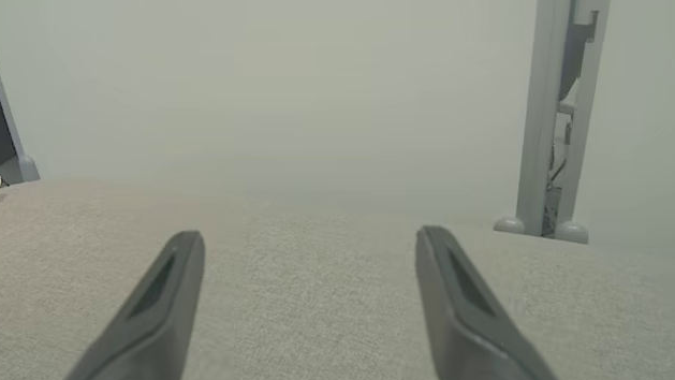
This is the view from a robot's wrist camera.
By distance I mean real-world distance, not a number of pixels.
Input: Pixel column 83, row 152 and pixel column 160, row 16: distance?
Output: ~350 mm
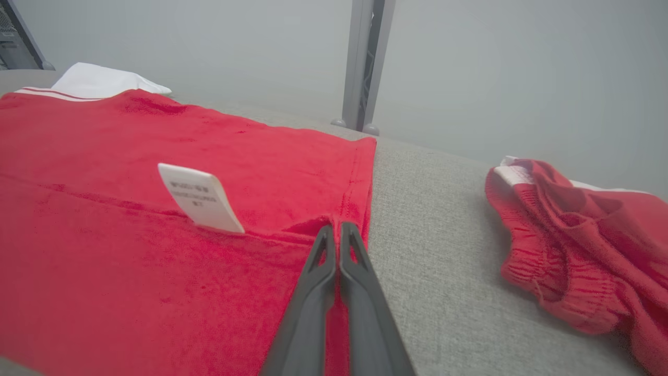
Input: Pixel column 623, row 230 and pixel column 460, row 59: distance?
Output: ~446 mm
